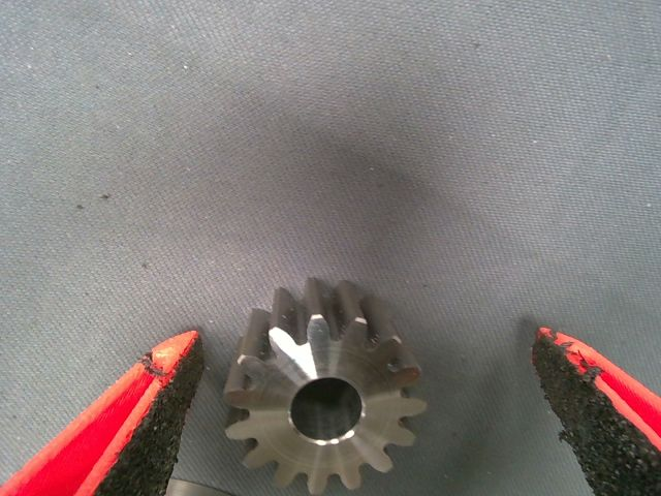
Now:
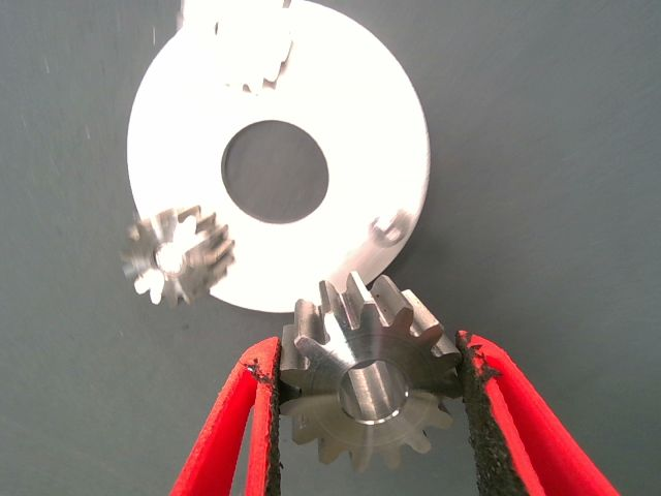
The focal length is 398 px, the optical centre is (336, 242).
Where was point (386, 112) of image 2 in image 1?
out of view
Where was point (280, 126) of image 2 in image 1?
out of view
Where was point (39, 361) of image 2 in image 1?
out of view
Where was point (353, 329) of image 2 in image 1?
moved
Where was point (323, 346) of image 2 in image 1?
moved
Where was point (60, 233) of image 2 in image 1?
out of view
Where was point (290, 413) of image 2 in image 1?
on the gripper
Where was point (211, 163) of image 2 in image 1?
out of view
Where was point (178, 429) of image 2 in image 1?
out of view
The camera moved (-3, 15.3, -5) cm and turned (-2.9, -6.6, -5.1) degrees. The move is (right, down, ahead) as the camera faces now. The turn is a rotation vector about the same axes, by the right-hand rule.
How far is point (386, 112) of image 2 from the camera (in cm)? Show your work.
In image 1: out of view, so can't triangulate
Depth by eye ≈ 17.7 cm
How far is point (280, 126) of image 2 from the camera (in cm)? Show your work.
In image 1: out of view, so can't triangulate
Depth by eye ≈ 18.0 cm
